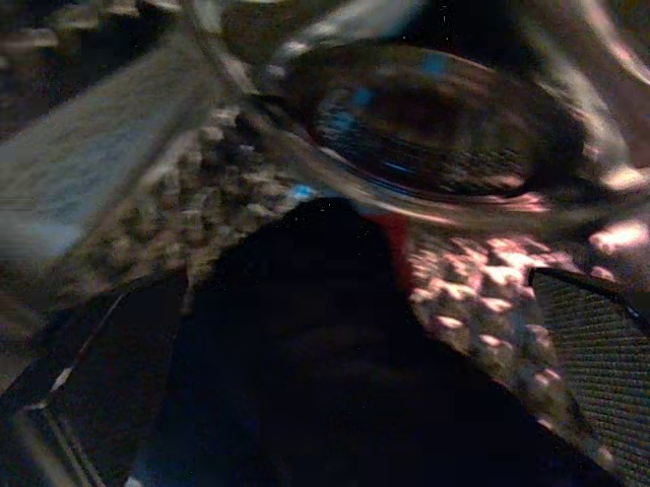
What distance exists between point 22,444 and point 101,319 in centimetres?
2.2

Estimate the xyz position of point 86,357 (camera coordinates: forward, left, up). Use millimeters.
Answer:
(66, 40, -19)

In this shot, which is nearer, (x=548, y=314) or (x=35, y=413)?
(x=35, y=413)

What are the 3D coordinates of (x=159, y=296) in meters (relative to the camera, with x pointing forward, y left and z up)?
(0.092, 0.038, -0.013)

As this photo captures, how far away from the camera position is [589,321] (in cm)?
8.1

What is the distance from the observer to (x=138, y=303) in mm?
84

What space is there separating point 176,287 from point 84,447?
4.3 cm

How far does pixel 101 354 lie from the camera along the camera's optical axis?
70 mm

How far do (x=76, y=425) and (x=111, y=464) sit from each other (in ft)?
0.041

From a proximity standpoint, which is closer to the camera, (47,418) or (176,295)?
(47,418)

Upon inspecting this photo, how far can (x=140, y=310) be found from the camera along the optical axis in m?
0.084

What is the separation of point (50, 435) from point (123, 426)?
0.054 feet

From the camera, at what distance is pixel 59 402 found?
5.9 centimetres

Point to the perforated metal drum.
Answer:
(203, 203)

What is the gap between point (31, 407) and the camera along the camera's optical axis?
0.184 feet

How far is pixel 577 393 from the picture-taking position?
86mm

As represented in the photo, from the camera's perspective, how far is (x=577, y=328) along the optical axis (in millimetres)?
85
